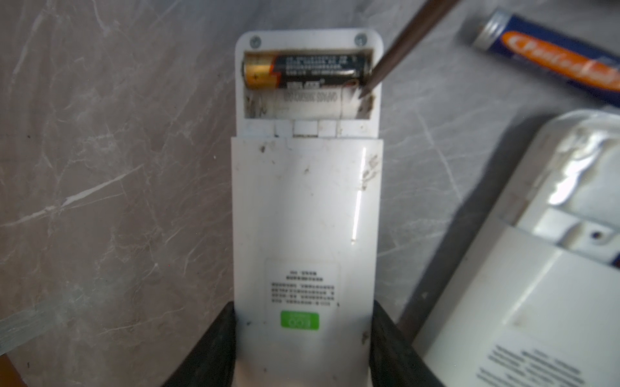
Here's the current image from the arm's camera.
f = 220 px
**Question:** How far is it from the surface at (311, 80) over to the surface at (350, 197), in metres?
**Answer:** 0.041m.

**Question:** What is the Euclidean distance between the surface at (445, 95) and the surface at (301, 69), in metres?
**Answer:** 0.052m.

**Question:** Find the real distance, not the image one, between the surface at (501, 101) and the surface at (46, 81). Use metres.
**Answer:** 0.304m.

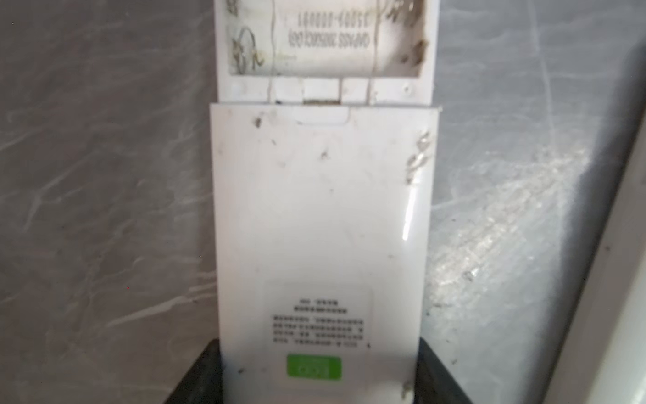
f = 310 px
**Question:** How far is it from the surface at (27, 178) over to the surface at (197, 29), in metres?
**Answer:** 0.075m.

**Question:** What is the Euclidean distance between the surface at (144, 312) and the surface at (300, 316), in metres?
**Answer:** 0.062m.

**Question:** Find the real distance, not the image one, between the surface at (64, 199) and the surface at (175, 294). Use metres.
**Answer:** 0.047m.

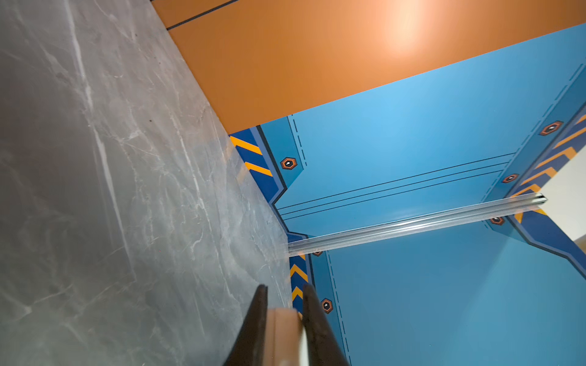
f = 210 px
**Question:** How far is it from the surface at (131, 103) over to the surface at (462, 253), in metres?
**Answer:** 1.005m.

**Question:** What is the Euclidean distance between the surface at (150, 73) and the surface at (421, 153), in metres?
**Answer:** 0.638m.

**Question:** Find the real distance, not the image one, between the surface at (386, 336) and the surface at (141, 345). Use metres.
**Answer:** 0.738m.

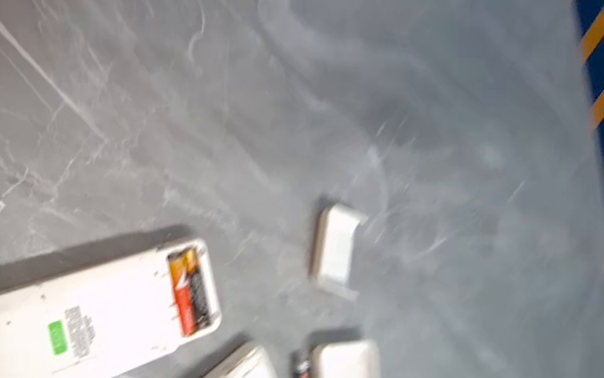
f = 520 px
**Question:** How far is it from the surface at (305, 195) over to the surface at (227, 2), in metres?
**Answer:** 0.139m.

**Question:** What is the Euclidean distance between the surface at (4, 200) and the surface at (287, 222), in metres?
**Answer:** 0.192m.

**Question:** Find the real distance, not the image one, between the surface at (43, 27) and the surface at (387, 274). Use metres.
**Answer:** 0.305m.

